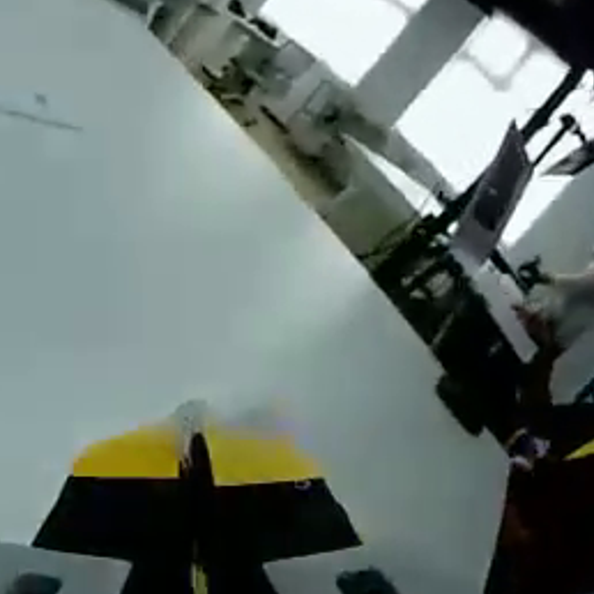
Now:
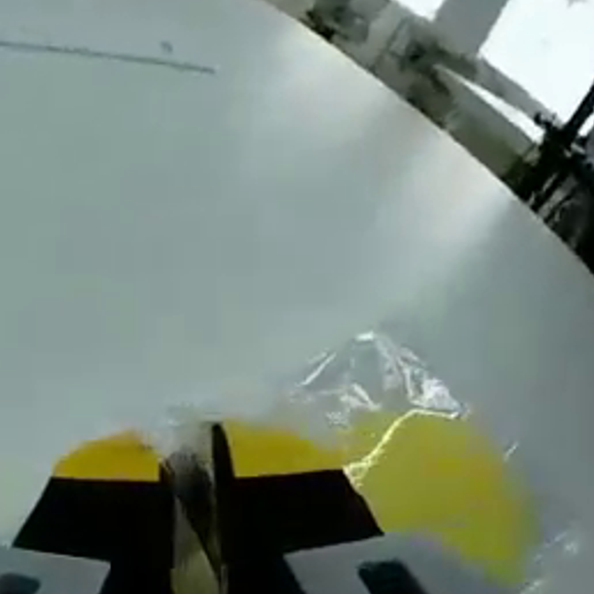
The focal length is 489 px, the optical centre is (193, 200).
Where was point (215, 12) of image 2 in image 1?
[112, 68]
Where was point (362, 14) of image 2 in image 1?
[285, 70]
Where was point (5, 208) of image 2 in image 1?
out of view
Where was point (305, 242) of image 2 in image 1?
[115, 307]
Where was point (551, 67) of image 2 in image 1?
[463, 149]
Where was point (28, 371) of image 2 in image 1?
out of view
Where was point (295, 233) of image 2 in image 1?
[109, 298]
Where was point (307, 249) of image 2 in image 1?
[115, 314]
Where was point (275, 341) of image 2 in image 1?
[61, 387]
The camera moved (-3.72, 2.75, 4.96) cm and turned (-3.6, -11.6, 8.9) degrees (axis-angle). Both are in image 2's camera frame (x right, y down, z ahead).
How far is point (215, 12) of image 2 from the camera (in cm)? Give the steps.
Match in image 1: (112, 68)
Lens distortion: too large to triangulate
Depth by eye ≈ 63.0 cm
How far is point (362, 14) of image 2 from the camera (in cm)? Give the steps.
Match in image 1: (285, 70)
Lens distortion: too large to triangulate
Depth by eye ≈ 422.1 cm
